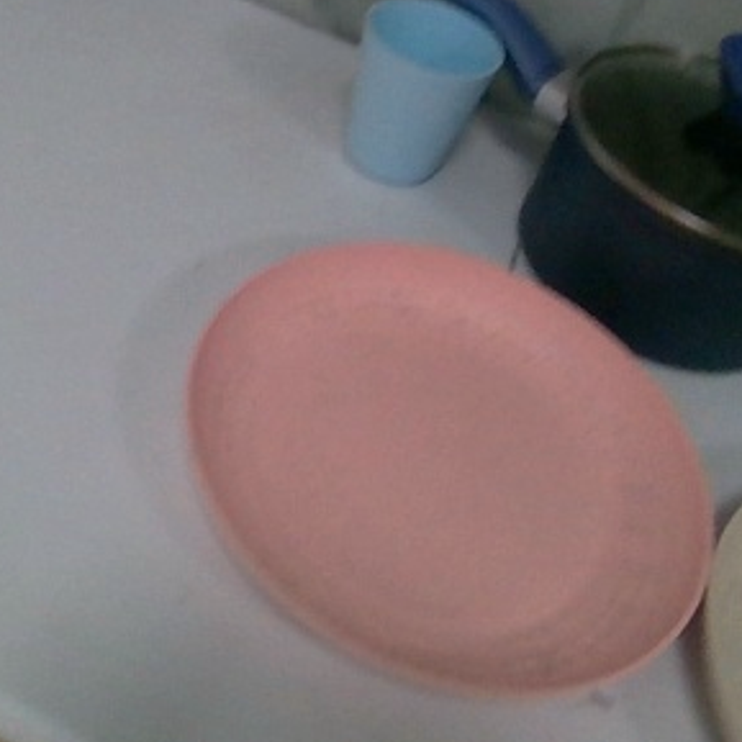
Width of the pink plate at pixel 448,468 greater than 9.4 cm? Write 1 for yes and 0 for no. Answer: 1
